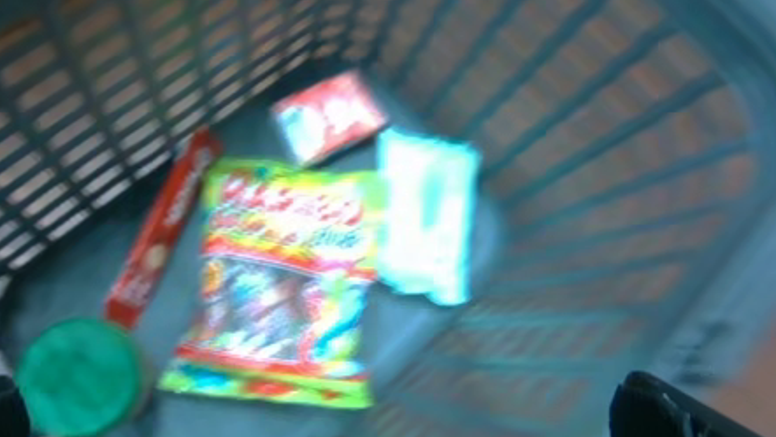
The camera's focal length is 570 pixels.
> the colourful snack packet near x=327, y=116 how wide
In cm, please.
Around 5.5 centimeters
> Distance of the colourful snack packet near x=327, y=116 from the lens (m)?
Around 0.440 meters
